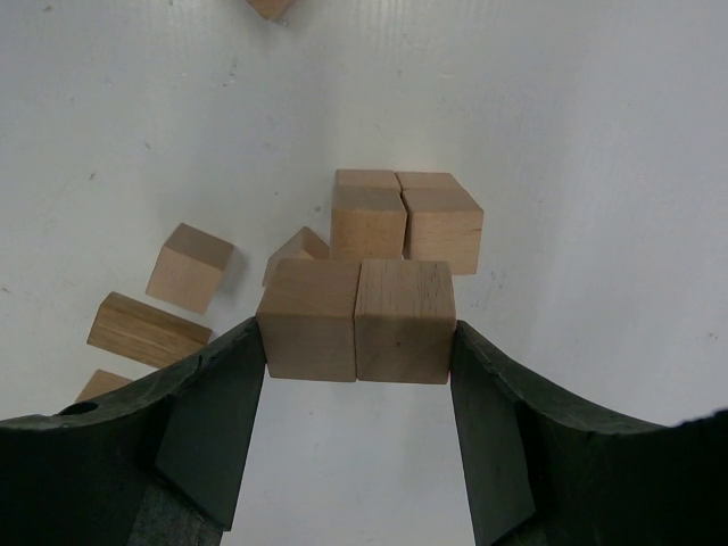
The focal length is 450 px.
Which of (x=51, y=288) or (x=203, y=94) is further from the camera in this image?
(x=51, y=288)

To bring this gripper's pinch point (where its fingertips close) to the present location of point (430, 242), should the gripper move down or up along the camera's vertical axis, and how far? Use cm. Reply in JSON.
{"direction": "up", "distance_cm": 3.0}

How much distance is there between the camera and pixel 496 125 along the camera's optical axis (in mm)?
225

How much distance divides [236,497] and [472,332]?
3.05 inches

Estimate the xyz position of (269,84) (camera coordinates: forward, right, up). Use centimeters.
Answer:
(20.7, -4.9, 8.7)

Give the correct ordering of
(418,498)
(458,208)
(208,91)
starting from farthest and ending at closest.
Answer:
(418,498) > (208,91) > (458,208)

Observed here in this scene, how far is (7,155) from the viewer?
0.212 metres

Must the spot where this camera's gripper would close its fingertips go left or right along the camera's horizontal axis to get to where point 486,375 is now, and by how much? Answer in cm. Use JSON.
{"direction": "right", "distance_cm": 2.9}

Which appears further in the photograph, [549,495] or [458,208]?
[458,208]

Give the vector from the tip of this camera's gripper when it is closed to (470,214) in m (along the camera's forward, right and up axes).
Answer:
(0.032, 0.045, 0.041)

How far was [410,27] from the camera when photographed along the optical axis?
20.1cm

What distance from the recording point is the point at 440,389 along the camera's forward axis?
1.003 feet

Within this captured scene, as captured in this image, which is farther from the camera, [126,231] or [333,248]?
[126,231]

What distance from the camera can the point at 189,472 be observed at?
0.087 meters

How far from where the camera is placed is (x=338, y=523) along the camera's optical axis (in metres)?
0.366

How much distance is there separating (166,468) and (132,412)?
1.4 centimetres

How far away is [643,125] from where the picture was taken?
0.231m

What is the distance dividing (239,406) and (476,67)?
183 mm

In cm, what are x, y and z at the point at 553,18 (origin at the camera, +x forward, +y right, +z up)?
(20.4, 8.3, 11.6)

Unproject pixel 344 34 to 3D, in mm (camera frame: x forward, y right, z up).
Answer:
(200, -13, 106)

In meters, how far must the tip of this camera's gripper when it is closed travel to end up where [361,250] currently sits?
0.045

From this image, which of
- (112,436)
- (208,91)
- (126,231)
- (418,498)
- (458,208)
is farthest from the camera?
(418,498)

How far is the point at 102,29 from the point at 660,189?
0.952 ft

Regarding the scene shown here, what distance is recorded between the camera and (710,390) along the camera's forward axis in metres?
0.329

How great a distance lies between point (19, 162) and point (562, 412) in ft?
0.845

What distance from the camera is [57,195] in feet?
0.730

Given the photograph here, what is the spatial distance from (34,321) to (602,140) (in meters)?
0.331
